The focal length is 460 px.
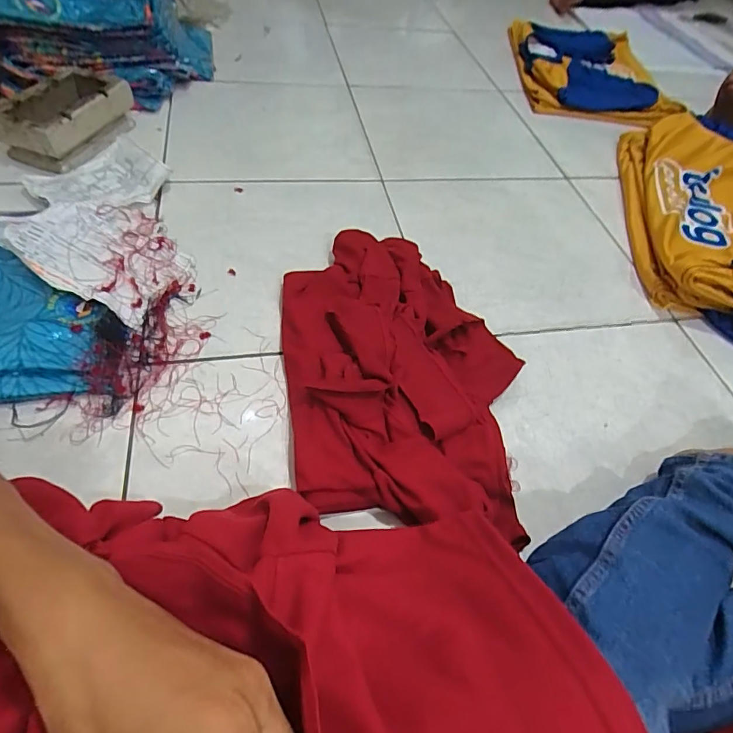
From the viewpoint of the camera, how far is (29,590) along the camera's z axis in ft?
0.665

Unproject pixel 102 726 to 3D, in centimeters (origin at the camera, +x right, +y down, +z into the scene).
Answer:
(-10.2, 13.9, 17.9)

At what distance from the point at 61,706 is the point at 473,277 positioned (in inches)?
25.96

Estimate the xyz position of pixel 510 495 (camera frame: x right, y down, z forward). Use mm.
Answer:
(157, 141, 506)

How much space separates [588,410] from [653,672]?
13.49 inches

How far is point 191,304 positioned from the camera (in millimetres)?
651

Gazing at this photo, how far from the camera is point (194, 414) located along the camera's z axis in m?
0.552

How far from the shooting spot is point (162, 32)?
938mm

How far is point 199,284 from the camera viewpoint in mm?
675

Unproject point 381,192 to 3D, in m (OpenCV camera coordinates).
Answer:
(0.027, -0.307, 0.820)

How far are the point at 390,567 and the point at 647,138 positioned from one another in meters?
0.909

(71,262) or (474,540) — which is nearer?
(474,540)

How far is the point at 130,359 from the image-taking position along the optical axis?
0.577 m

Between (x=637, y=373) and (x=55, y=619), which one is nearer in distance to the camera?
(x=55, y=619)

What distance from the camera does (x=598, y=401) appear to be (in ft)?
1.970

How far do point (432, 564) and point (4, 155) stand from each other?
3.107 ft

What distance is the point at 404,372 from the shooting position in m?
0.570

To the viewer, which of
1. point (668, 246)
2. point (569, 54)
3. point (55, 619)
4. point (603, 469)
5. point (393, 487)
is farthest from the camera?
point (569, 54)

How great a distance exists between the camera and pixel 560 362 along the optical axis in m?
0.635

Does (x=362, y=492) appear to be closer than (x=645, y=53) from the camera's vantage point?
Yes

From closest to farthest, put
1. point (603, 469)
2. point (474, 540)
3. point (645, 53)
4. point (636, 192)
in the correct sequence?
1. point (474, 540)
2. point (603, 469)
3. point (636, 192)
4. point (645, 53)

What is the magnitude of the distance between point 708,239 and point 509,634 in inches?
29.11

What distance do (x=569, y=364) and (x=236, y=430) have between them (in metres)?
0.446
